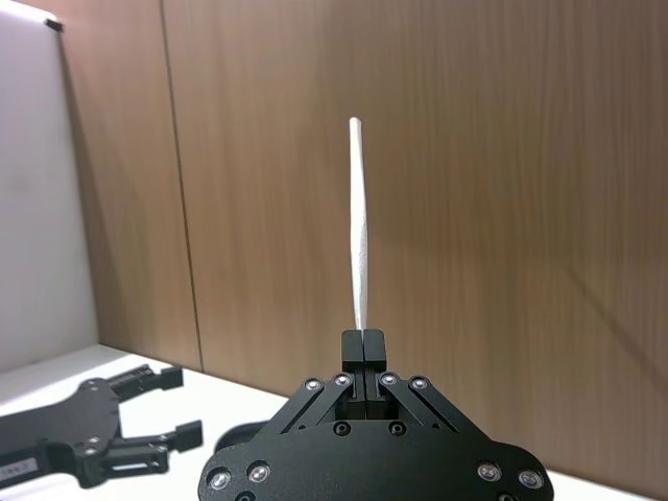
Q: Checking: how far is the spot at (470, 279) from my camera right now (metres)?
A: 0.397 metres
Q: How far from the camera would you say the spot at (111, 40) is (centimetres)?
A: 64.0 centimetres
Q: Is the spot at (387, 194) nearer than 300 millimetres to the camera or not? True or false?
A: False
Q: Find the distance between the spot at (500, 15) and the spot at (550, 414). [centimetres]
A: 35.7 centimetres
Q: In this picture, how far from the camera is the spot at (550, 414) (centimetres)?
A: 37.9 centimetres
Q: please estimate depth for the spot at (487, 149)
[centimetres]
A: 36.4 centimetres
